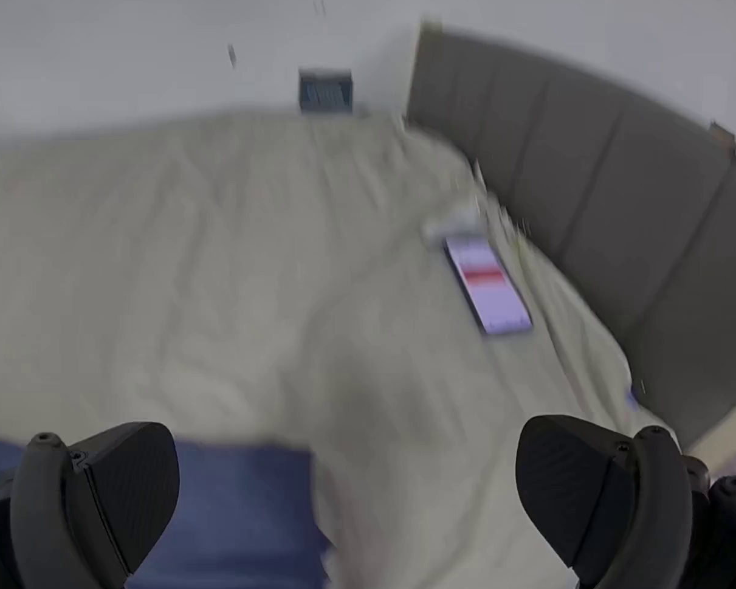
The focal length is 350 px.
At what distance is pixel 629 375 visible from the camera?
1.136ft

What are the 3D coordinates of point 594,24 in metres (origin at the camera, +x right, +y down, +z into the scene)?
(0.995, -1.106, 0.947)

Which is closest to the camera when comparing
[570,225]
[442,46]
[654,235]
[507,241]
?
[654,235]

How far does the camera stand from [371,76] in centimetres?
100.5

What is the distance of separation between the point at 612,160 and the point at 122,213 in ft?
2.525

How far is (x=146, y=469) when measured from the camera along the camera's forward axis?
0.236 feet

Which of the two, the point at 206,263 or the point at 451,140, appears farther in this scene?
the point at 451,140

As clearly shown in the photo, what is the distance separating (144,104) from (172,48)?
21.3cm

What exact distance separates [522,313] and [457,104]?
0.534m

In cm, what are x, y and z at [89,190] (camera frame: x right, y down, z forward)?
(-57.7, -20.0, 53.8)

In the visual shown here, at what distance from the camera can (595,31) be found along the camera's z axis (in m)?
0.975

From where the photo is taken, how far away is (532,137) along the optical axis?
1.614ft

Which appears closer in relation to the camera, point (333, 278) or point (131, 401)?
point (131, 401)

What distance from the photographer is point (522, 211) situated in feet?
1.782

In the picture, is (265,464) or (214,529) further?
(265,464)

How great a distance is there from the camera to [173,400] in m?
0.312

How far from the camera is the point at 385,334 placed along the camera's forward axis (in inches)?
16.19

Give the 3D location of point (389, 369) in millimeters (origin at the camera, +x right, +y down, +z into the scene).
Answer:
(24, 83, 379)

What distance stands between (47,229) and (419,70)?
102.7 cm

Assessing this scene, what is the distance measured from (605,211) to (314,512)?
474 millimetres

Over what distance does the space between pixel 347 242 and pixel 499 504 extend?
1.316 ft

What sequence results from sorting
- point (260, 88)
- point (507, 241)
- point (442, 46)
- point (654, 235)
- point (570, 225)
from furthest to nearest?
1. point (260, 88)
2. point (442, 46)
3. point (507, 241)
4. point (570, 225)
5. point (654, 235)

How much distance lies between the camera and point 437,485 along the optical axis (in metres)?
0.294
